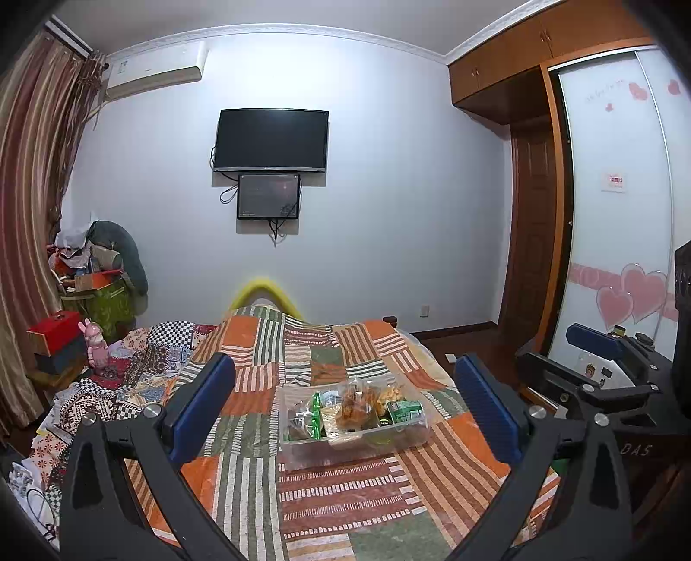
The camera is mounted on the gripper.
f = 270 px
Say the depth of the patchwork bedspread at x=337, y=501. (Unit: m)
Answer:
0.28 m
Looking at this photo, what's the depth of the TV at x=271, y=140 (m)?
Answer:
1.46 m
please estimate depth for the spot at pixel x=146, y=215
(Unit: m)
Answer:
1.39 m
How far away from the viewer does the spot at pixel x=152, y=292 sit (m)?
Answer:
1.50 m
